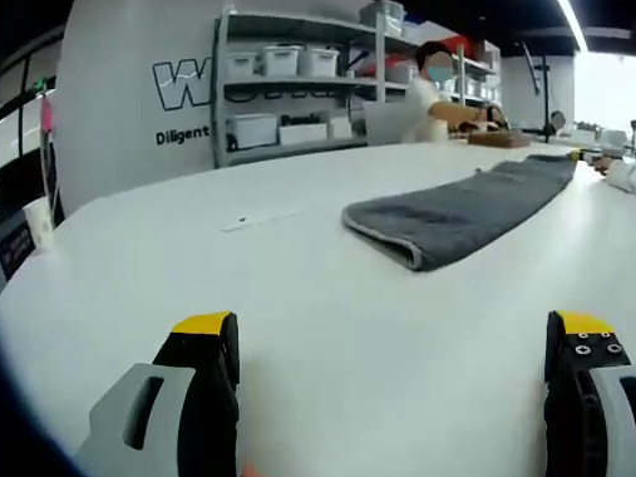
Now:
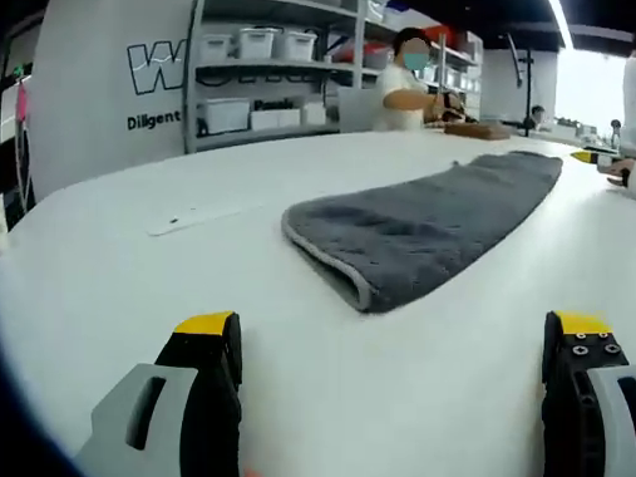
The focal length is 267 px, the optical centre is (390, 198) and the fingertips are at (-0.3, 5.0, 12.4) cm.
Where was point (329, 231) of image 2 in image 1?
[383, 221]
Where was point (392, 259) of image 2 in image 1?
[435, 237]
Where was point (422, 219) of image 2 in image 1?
[453, 211]
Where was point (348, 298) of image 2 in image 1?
[403, 262]
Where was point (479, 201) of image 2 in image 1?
[498, 199]
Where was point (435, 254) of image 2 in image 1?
[465, 233]
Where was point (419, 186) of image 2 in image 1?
[449, 189]
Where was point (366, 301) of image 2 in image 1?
[419, 263]
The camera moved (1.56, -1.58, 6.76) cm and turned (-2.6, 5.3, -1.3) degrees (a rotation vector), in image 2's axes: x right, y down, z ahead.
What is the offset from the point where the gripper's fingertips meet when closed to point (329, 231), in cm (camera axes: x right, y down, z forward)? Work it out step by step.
In image 1: (383, 221)
Lens distortion: small
With the camera's turn undone = (383, 221) rotated by (2.6, -5.3, 1.3) degrees = (358, 208)
Disparity in x = 358 - 329 = 29 px
Pixels from centre = 358 - 390 = -32 px
Depth = (focal length · move right - pixels from centre · move ahead) / disparity = (267 · 1.56 - (-32) · 6.76) / 29 = (416.52 - (-216.32)) / 29 = 632.84 / 29 = 21.8 cm
Right of the camera = (x - centre x) · depth / focal length = (329 - 390) · 21.8 / 267 = -5.0 cm
Down from the camera = (y - centre y) · depth / focal length = (231 - 198) · 21.8 / 267 = 2.7 cm
From the fingertips = (right, down, depth) - fingertips = (-5.0, 2.7, 21.8) - (-0.3, 5.0, 12.4) = (-4.7, -2.3, 9.4) cm
Would closing now pinch that exact spot? no
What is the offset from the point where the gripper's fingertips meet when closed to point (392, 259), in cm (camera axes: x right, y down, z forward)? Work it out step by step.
In image 1: (435, 237)
Lens distortion: small
With the camera's turn undone = (435, 237) rotated by (2.6, -5.3, 1.3) degrees = (409, 225)
Disparity in y = 225 - 259 = -34 px
Pixels from centre = 225 - 198 = 27 px
Depth = (focal length · move down - pixels from centre · move ahead) / disparity = (267 · (-1.58) - 27 · 6.76) / (-34) = (-421.86 - 182.52) / (-34) = -604.38 / (-34) = 17.8 cm
Right of the camera = (x - centre x) · depth / focal length = (392 - 390) · 17.8 / 267 = 0.1 cm
Down from the camera = (y - centre y) · depth / focal length = (259 - 198) · 17.8 / 267 = 4.1 cm
From the fingertips = (right, down, depth) - fingertips = (0.1, 4.1, 17.8) - (-0.3, 5.0, 12.4) = (0.4, -0.9, 5.4) cm
Would closing now pinch that exact spot? no
